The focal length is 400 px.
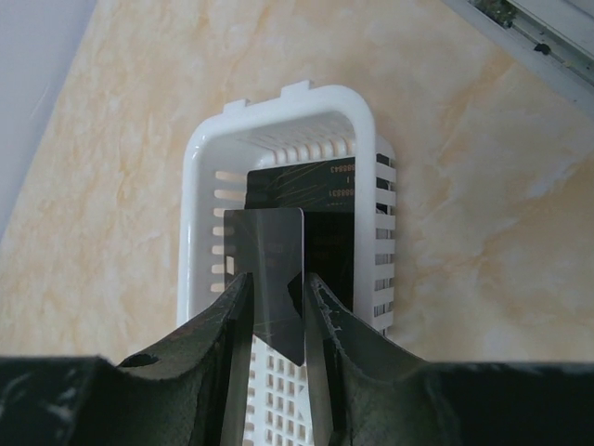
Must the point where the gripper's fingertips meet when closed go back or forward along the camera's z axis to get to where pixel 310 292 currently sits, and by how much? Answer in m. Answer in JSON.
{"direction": "back", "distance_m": 0.021}

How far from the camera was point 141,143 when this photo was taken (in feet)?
1.01

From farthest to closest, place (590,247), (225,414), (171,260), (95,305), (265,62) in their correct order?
1. (95,305)
2. (171,260)
3. (265,62)
4. (590,247)
5. (225,414)

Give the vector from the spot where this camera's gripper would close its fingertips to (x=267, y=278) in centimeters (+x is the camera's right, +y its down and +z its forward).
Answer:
(-0.5, 0.0, 1.1)

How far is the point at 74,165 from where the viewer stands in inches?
15.11

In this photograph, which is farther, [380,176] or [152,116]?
[152,116]

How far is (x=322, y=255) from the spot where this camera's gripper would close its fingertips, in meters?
0.02

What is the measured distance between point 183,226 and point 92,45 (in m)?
0.28

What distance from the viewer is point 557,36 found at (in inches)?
5.42

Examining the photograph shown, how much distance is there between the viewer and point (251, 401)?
215 millimetres

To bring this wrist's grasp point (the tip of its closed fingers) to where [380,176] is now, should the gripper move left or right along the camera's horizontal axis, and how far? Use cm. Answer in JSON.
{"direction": "right", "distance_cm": 3.8}

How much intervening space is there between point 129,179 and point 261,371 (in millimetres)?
192

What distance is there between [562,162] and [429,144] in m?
0.05

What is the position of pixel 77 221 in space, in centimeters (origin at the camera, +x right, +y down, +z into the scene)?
(-20.9, -0.1, 37.5)

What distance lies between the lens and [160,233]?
28.5 centimetres

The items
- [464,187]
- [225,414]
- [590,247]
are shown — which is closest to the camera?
[225,414]

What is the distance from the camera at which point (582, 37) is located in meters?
0.13

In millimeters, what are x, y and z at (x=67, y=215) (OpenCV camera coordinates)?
(-227, -8, 390)

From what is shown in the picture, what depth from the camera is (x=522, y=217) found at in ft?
0.46

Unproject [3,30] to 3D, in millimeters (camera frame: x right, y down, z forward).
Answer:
(-265, -174, 353)

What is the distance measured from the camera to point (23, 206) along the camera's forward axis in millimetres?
474

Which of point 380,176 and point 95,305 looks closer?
point 380,176

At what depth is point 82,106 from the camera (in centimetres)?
37.8

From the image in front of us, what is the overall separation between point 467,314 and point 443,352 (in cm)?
1.8

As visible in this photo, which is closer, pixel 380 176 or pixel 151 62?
pixel 380 176

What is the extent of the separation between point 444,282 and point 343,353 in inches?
3.68

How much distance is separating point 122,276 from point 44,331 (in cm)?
18.1
